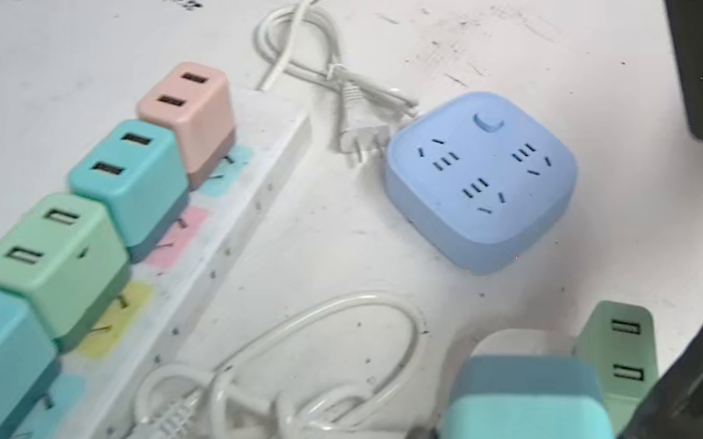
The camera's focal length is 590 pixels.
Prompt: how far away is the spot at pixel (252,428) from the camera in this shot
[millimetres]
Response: 292 millimeters.

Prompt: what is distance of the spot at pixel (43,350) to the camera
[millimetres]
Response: 271 millimeters.

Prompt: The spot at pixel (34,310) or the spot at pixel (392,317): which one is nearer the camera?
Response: The spot at pixel (34,310).

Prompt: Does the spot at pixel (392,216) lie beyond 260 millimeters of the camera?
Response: Yes.

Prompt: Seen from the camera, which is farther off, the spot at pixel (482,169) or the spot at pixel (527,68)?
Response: The spot at pixel (527,68).

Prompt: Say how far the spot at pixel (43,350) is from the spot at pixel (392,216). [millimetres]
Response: 169 millimeters.

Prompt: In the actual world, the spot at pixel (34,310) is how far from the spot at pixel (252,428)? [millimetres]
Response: 93 millimeters.

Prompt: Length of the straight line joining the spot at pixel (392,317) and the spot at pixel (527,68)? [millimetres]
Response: 223 millimeters.

